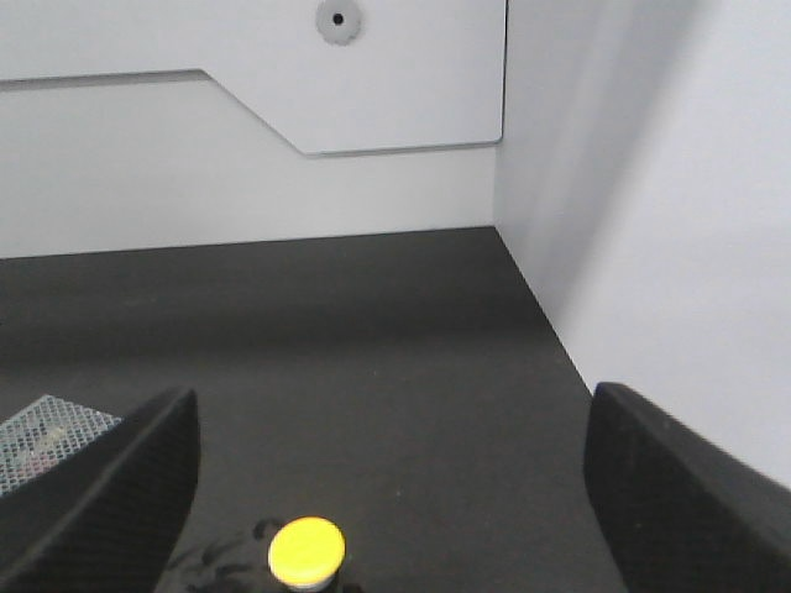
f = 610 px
The dark block located at (x=690, y=519) is located 5.4 centimeters from the end effector's fingertips.
